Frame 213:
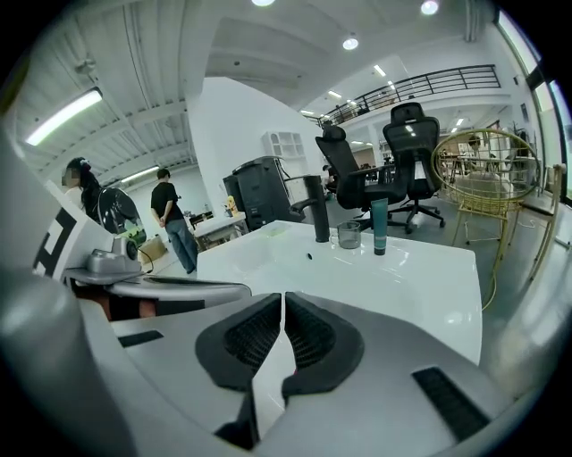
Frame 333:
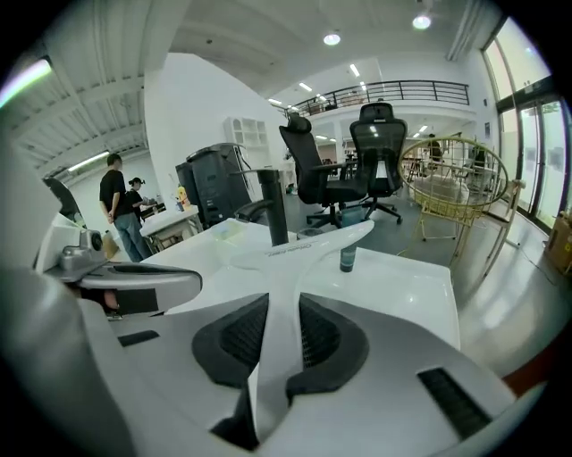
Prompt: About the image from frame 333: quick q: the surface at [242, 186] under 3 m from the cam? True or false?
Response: True

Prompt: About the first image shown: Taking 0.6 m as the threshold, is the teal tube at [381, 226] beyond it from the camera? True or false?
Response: False

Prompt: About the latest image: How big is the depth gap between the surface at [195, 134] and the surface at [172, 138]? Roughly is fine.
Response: 0.3 m

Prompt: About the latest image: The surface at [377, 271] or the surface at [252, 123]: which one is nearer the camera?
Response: The surface at [377, 271]

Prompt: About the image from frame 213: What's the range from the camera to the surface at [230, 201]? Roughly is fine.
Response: 1.2 m

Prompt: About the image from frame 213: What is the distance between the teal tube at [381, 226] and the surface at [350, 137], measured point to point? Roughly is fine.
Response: 6.5 m

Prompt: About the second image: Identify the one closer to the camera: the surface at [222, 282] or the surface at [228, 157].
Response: The surface at [222, 282]

